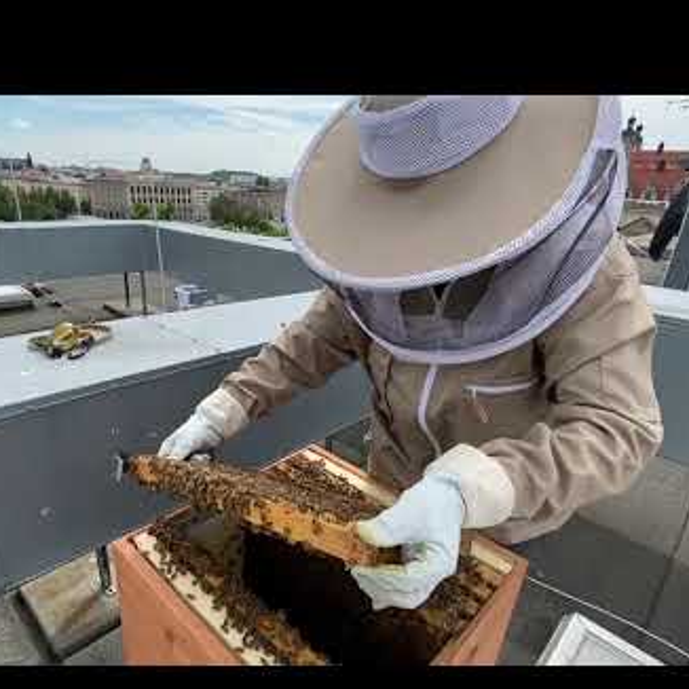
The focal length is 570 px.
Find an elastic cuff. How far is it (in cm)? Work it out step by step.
Location: (478, 485)
Edge pixels: (451, 451), (504, 520)
Apparent size = √((504 − 451)² + (520 − 451)²) = 87 px
True size ≈ 11.0 cm
Distance = focal length × true size / apparent size = 570 × 11.0 / 87 = 72.1 cm
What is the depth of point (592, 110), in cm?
65.9
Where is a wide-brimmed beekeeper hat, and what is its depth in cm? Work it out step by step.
Location: (459, 210)
Edge pixels: (290, 231), (624, 184)
Apparent size = √((624 − 290)² + (231 − 184)²) = 337 px
True size ≈ 40.6 cm
Distance = focal length × true size / apparent size = 570 × 40.6 / 337 = 68.7 cm
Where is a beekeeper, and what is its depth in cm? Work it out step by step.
Location: (466, 320)
Edge pixels: (419, 603), (470, 96)
Apparent size = √((470 − 419)² + (603 − 96)²) = 510 px
True size ≈ 66.0 cm
Distance = focal length × true size / apparent size = 570 × 66.0 / 510 = 73.8 cm
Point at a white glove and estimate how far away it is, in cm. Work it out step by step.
Location: (417, 544)
Edge pixels: (377, 609), (449, 476)
Apparent size = √((449 − 377)² + (609 − 476)²) = 151 px
True size ≈ 18.7 cm
Distance = focal length × true size / apparent size = 570 × 18.7 / 151 = 70.6 cm
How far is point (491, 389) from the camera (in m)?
0.849
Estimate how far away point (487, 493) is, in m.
0.717
